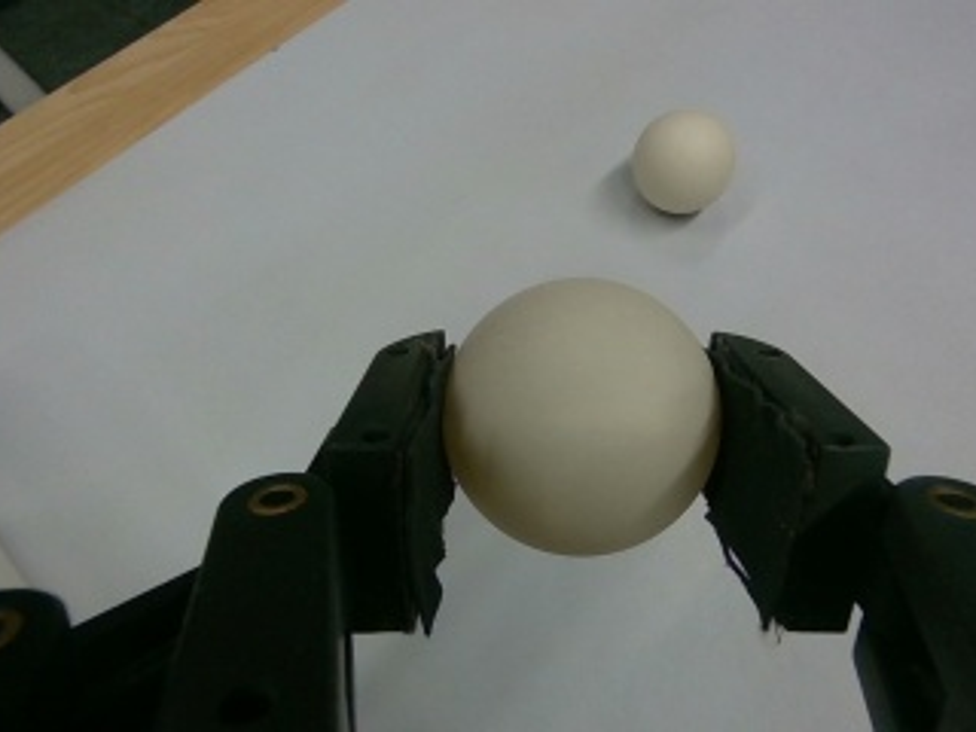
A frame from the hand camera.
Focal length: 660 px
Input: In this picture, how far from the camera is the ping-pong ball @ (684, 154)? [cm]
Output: about 24.9 cm
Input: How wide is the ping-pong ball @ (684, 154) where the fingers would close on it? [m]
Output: about 0.038 m
